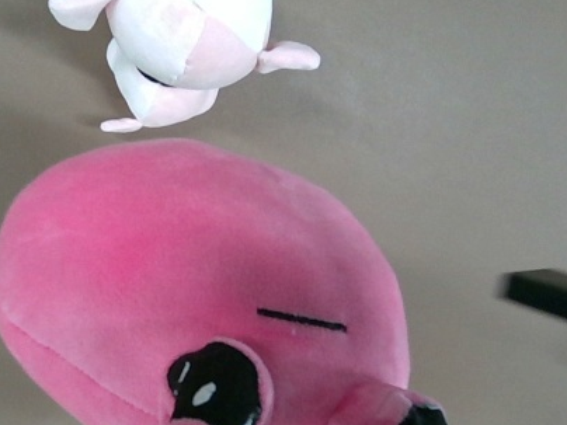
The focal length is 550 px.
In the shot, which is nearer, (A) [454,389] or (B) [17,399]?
(B) [17,399]

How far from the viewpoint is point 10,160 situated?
0.462 meters

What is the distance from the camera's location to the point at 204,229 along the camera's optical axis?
0.201 metres

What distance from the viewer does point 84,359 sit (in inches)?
7.53

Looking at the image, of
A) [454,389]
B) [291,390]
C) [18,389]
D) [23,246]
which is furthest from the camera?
[454,389]

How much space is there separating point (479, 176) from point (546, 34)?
0.496 feet

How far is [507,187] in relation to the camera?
61.5 cm

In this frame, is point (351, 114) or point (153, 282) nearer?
point (153, 282)

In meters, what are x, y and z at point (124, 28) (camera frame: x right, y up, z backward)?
(-0.096, 0.110, -0.332)

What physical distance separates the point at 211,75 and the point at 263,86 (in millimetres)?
158

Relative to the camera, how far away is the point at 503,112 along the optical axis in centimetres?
58.9

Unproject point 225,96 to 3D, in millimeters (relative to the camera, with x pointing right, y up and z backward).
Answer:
(-53, 104, -501)

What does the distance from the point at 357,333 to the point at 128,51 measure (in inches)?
9.57

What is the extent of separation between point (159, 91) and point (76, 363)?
0.270m

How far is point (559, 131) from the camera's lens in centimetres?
61.6

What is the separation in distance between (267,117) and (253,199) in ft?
1.042

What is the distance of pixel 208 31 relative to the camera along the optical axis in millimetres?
329

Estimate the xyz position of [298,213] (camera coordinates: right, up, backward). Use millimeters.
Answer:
(5, -1, -214)

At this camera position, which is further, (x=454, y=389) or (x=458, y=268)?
(x=454, y=389)

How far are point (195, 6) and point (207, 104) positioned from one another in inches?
6.02

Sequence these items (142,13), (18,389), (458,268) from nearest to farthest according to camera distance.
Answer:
(142,13)
(18,389)
(458,268)

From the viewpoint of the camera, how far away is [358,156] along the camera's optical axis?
555mm

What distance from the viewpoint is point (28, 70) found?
0.449 m
